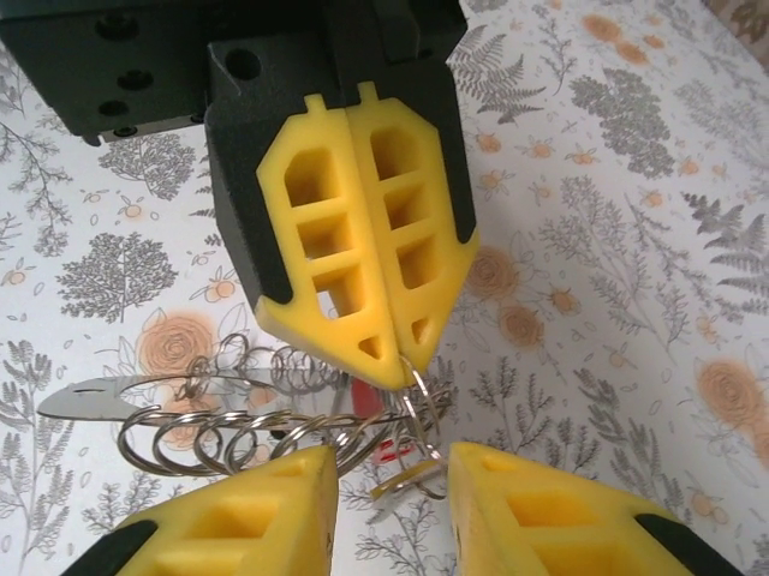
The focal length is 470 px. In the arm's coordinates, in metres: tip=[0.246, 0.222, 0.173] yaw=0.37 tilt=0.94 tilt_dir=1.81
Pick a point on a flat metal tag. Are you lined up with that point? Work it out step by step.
Flat metal tag: at (97, 397)
Going straight down, the gripper lands at: (337, 510)
Error right in the picture ≈ -0.125 m
Error up in the picture ≈ 0.054 m
Picture right, in the arm's axes = (cos(yaw), sin(yaw)) = (cos(0.37), sin(0.37)) = (0.932, 0.362)
Picture up, in the arm's axes = (-sin(yaw), cos(yaw)) = (-0.362, 0.932)
Move = error right * picture right + error up * picture up = -0.125 * (0.932, 0.362) + 0.054 * (-0.362, 0.932) = (-0.136, 0.005) m
Goal = tip + move = (0.246, 0.222) + (-0.136, 0.005) = (0.110, 0.227) m
Length of the move = sqrt((-0.136)^2 + 0.005^2) = 0.136 m
Lined up (within 0.02 m)? 0.136 >= 0.02, so no
